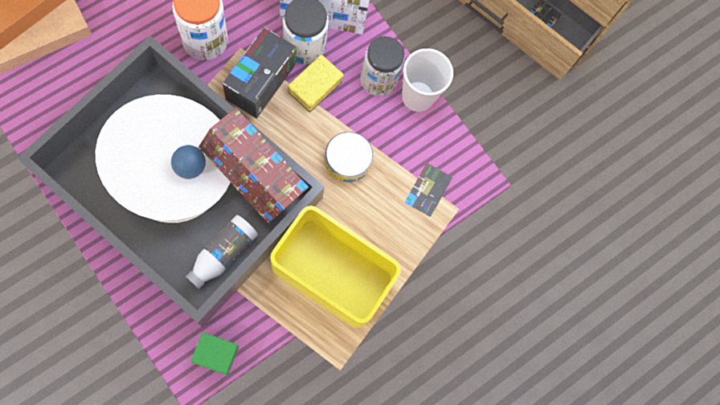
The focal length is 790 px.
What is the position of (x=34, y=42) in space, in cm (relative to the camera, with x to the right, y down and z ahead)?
(-56.8, -27.9, 137.4)

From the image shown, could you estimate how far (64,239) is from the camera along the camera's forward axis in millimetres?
2127

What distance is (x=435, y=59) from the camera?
1369 mm

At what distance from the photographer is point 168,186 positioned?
4.282 ft

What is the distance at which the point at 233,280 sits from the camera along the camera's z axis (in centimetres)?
125.7

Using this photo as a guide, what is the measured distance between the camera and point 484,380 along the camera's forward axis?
2131mm

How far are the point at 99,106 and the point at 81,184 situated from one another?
137mm

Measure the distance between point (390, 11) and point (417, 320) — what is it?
0.931m

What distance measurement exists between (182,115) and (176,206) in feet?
0.546

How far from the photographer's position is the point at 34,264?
2103mm

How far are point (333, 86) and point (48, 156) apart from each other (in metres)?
0.502

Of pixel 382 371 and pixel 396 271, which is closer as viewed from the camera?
pixel 396 271

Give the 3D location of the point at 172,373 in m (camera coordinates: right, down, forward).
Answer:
(-0.306, 0.278, 1.286)

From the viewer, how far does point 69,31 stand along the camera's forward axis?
4.544ft

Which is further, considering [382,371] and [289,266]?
[382,371]

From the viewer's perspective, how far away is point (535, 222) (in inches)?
88.91

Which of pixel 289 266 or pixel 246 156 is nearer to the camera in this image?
pixel 246 156
